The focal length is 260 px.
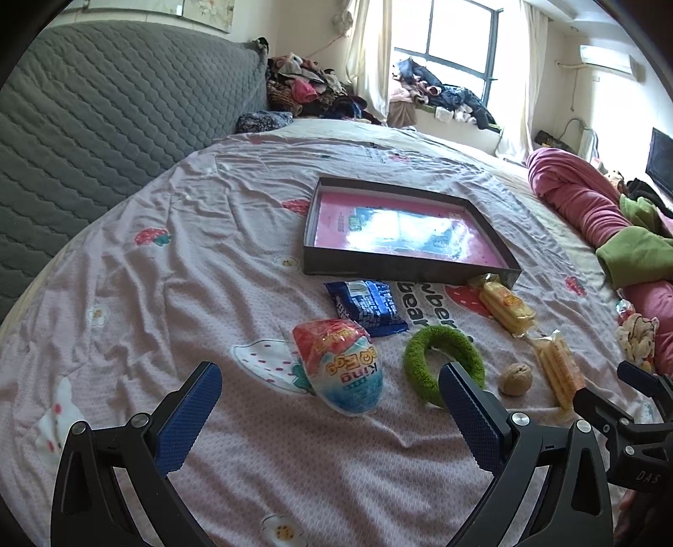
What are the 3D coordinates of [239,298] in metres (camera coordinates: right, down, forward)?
(-0.093, 0.010, 0.249)

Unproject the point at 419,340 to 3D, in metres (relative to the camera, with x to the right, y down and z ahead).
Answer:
(0.075, 0.044, 0.211)

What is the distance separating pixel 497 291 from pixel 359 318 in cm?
17.7

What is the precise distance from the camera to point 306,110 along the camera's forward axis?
147.7 centimetres

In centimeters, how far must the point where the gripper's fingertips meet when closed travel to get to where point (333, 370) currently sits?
3.5

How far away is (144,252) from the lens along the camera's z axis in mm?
281

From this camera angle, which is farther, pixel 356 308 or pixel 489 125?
pixel 489 125

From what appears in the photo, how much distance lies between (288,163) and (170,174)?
0.295 meters

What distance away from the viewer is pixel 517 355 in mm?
214

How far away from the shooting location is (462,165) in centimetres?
78.2

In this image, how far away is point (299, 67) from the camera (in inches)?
56.02

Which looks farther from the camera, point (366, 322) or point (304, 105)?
point (304, 105)

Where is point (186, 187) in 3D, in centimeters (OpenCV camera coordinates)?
(-30.4, -20.9, 44.9)

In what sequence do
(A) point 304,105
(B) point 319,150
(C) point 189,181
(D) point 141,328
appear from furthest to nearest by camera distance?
(A) point 304,105, (B) point 319,150, (C) point 189,181, (D) point 141,328

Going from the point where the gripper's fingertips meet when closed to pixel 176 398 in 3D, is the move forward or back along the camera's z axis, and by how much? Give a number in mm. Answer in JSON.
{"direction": "back", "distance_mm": 56}

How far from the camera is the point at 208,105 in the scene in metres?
0.747

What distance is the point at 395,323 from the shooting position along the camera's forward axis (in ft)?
0.825

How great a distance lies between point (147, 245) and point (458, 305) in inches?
16.37

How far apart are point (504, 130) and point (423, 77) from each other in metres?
1.112

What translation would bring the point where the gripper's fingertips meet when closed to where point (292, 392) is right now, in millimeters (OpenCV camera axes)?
(-30, 42, 49)

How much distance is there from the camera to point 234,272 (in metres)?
0.281

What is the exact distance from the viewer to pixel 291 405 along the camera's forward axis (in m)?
0.173

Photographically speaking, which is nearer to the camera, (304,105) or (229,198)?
(229,198)

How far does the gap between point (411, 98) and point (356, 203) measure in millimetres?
2526

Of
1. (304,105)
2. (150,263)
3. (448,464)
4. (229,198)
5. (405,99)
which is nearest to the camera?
(448,464)

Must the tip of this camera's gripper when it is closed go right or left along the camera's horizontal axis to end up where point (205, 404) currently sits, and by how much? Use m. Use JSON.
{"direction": "left", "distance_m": 0.052}

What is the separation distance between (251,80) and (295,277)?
4.549ft
